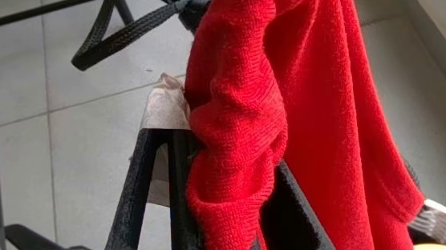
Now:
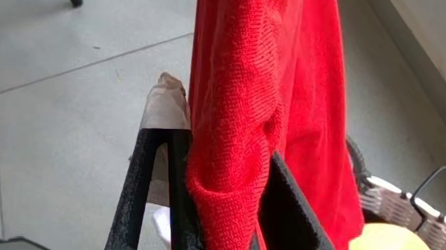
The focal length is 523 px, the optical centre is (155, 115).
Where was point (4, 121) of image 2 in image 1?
[59, 137]
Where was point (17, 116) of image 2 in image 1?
[72, 133]
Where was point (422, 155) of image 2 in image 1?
out of view
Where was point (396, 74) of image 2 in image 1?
out of view
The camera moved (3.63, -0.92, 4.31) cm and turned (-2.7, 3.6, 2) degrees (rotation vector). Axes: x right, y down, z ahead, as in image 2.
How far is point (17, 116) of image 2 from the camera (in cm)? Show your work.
In image 1: (72, 133)
Lens distortion: small
Without the rotation = (72, 133) rotated by (2.7, -3.6, -2) degrees = (38, 112)
Parallax in x = 38 - 17 = 21 px
Pixels from centre = 38 - 155 = -117 px
Depth = (focal length * move right - pixels from centre * move ahead) / parallax = (523 * 3.63 - (-117) * 4.31) / 21 = (1898.49 - (-504.27)) / 21 = 2402.76 / 21 = 114.4 cm
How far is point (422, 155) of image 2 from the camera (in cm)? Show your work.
In image 1: out of view, so can't triangulate
Depth by eye ~ 90.1 cm
